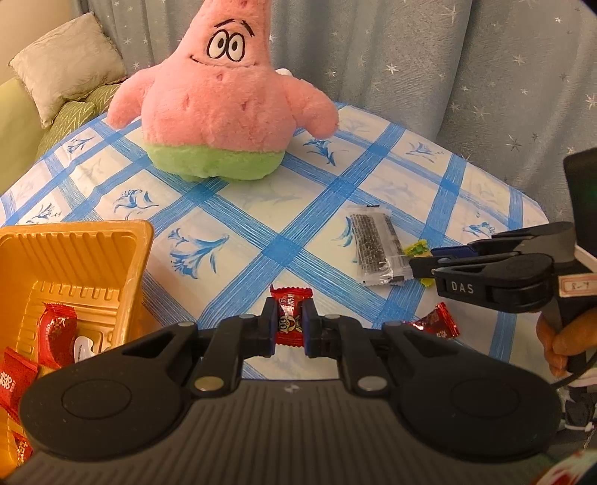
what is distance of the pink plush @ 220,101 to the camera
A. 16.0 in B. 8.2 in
B.
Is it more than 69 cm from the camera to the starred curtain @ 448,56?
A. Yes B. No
B.
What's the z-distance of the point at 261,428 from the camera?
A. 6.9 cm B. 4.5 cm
B.
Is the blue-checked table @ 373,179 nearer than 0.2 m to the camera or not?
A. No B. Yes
A.
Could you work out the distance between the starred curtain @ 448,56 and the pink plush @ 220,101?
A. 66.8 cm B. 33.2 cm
B.
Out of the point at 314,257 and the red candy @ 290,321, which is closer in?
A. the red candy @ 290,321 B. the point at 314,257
A.
